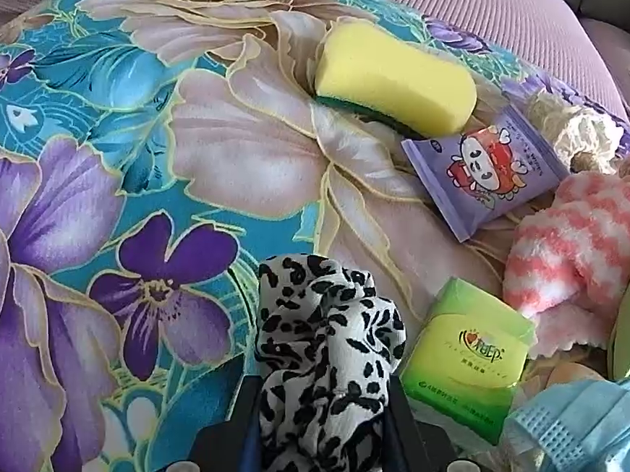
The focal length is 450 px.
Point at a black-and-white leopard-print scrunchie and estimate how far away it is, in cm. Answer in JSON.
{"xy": [326, 401], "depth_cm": 9.5}
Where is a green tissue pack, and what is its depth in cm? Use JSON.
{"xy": [467, 358], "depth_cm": 16.6}
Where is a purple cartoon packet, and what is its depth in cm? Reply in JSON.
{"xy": [485, 166], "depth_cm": 22.6}
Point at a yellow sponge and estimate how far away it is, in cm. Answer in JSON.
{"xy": [395, 79], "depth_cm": 23.4}
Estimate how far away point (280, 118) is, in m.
0.239
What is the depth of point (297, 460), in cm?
9.8
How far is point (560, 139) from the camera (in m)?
0.247
